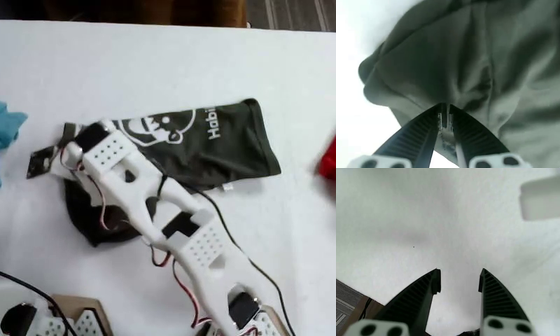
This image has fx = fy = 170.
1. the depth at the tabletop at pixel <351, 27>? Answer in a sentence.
The depth is 131 millimeters.
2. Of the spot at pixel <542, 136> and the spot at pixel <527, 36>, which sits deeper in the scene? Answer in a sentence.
It would be the spot at pixel <542, 136>.
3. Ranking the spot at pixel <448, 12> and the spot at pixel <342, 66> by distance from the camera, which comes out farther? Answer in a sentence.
That would be the spot at pixel <342, 66>.
